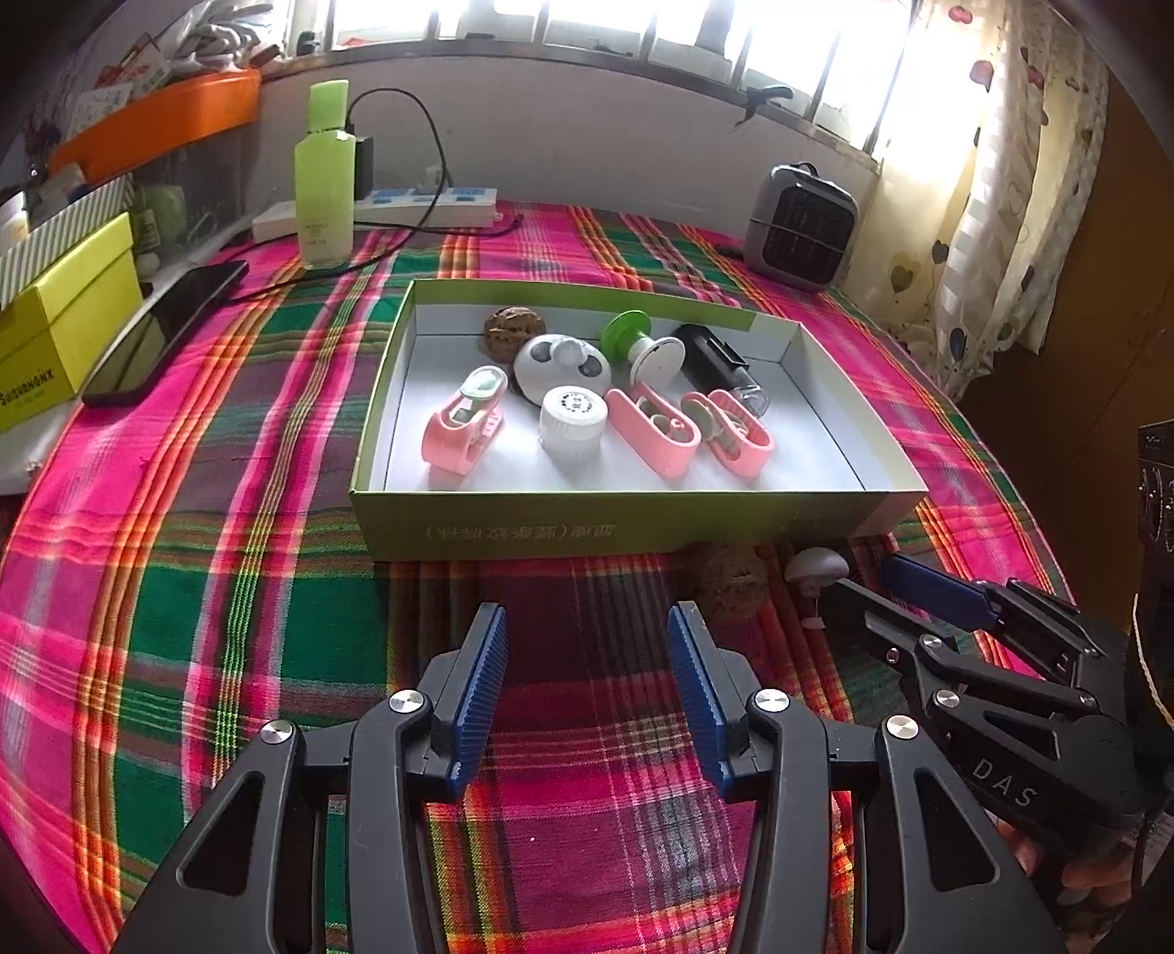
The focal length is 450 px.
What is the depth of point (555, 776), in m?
0.111
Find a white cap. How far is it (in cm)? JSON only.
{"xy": [573, 430], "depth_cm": 17.3}
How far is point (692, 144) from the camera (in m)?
0.472
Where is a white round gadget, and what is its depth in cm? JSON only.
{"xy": [560, 366], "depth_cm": 19.6}
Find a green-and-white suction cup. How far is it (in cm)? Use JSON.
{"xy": [646, 344], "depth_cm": 20.7}
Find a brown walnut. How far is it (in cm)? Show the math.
Pixel: (513, 330)
Edges: (487, 353), (532, 309)
Apparent span = √((532 − 487)² + (353 − 309)²) = 63 px
Physical span ≈ 3.0 cm
Depth = focal length × physical span / apparent span = 450 × 3.0 / 63 = 21.4 cm
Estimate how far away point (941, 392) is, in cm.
35.8
